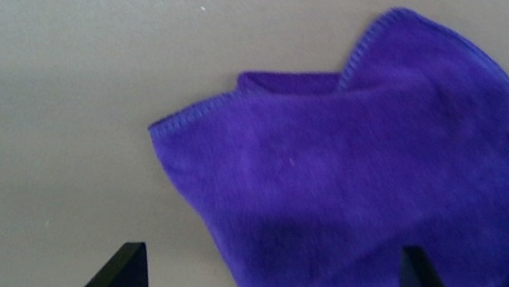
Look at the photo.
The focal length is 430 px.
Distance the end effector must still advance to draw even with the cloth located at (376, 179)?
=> 3.2 centimetres
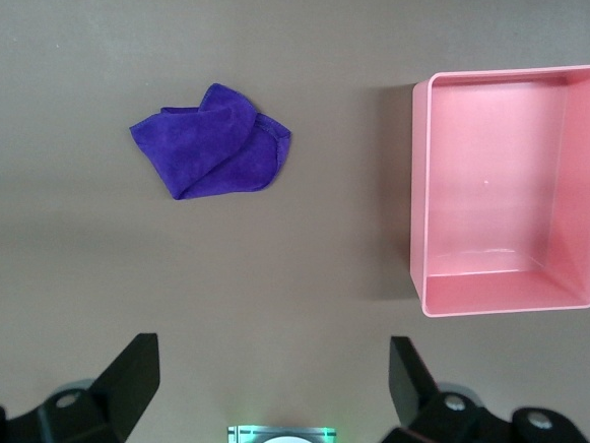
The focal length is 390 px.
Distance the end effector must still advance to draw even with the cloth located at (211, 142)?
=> 38.7 centimetres
